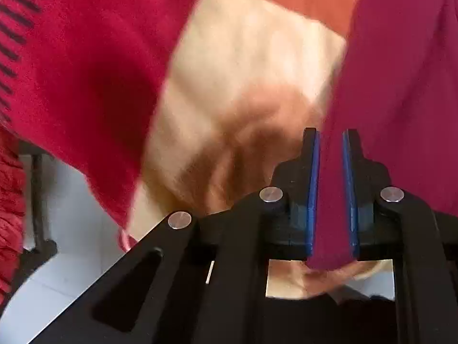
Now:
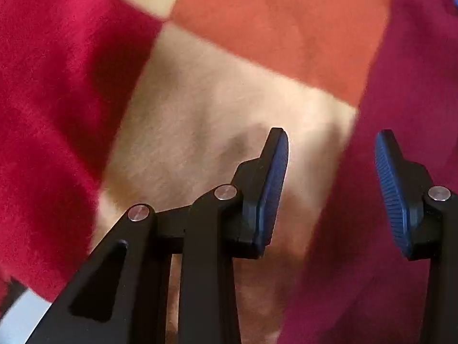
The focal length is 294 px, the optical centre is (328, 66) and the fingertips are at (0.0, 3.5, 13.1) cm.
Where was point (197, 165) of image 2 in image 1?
[235, 67]
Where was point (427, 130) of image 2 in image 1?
[397, 58]
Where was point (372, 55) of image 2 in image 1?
[355, 3]
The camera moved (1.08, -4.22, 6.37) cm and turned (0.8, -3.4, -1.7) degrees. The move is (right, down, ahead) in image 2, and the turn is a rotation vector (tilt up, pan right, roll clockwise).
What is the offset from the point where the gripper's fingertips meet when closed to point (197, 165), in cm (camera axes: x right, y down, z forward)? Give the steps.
In image 1: (235, 67)
Lens distortion: too large to triangulate
Estimated depth ≈ 11.7 cm
Right of the camera ≈ -5.9 cm
Down from the camera ≈ 4.4 cm
From the fingertips = (right, down, depth) − fingertips = (-5.9, 4.4, 11.7) − (0.0, 3.5, 13.1) = (-5.9, 0.9, -1.4) cm
Would the fingertips close on that exact spot? no
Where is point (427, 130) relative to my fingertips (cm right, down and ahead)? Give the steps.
In image 1: (397, 58)
Lens distortion: small
Without the rotation = (397, 58) rotated by (-0.8, 3.4, 1.7) degrees = (416, 64)
Parallax in y = 64 − 130 = -66 px
Pixels from centre = 64 − 66 = -2 px
Depth = (focal length × move down − pixels from centre × move ahead) ÷ parallax = (294 × (-4.22) − (-2) × 6.37) ÷ (-66) = (-1240.68 − (-12.74)) ÷ (-66) = -1227.94 ÷ (-66) = 18.6 cm
Right of the camera ≈ 6.6 cm
Down from the camera ≈ 4.3 cm
From the fingertips = (right, down, depth) − fingertips = (6.6, 4.3, 18.6) − (0.0, 3.5, 13.1) = (6.6, 0.8, 5.5) cm
Would the fingertips close on that exact spot? no
